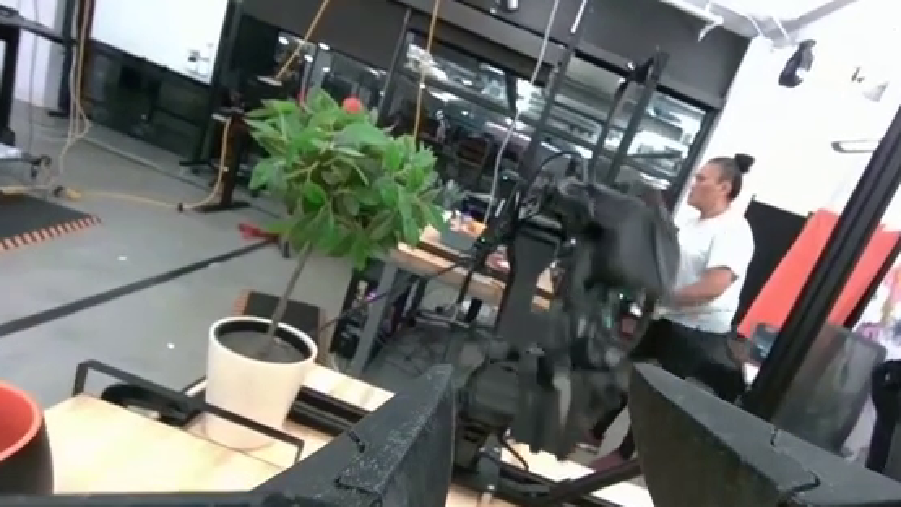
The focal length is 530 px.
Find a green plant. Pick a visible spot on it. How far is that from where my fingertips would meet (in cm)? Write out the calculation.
Where the fingertips would meet: at (544, 389), depth ≈ 11.0 cm
Green plant: at (351, 176), depth ≈ 57.1 cm
Forward = object depth − fingertip depth = 57.1 − 11.0 = 46.1 cm
Right of the fingertips ≈ -16.7 cm
Down from the fingertips ≈ -15.1 cm
Straight-line distance = √(forward² + right² + down²) = √(46.1² + (-16.7)² + (-15.1)²) = 51.3 cm
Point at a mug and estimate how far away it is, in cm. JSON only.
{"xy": [12, 465], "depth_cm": 24.3}
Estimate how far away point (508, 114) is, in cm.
473.4
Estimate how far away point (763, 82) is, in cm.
464.4
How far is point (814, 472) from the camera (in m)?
0.06
